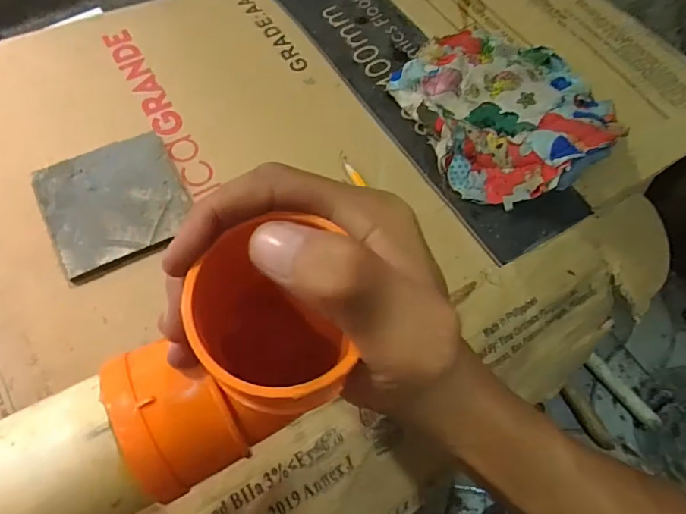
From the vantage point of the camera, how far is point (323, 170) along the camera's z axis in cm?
39.0

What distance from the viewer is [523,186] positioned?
1.200 feet

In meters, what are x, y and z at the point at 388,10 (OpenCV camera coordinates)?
(0.044, -0.241, 0.471)

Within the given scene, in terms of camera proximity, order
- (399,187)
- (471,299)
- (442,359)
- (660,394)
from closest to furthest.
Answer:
(442,359) < (471,299) < (399,187) < (660,394)

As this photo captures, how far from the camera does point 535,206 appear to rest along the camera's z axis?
38.0 cm

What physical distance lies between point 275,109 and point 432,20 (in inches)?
7.23

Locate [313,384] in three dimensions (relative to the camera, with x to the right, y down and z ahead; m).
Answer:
(-0.009, 0.038, 0.144)

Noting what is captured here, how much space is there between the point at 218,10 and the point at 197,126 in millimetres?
143

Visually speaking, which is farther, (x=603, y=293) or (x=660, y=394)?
(x=660, y=394)

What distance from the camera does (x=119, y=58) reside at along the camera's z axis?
0.424 meters

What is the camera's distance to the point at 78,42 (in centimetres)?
42.6

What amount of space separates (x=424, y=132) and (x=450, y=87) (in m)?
0.040

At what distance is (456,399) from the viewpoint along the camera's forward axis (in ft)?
0.620

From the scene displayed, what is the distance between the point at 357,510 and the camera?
1.030 feet

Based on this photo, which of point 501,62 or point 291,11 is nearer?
point 501,62

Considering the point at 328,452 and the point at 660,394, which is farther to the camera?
the point at 660,394

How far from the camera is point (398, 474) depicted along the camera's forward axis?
0.327 meters

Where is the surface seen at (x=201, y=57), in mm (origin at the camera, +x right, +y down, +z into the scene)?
(-132, -185, 436)

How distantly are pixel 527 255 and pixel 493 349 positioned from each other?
0.250ft

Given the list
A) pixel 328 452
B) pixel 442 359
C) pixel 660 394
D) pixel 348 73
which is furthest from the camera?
pixel 660 394

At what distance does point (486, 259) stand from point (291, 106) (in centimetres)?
21.1

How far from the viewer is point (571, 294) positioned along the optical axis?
1.255 ft
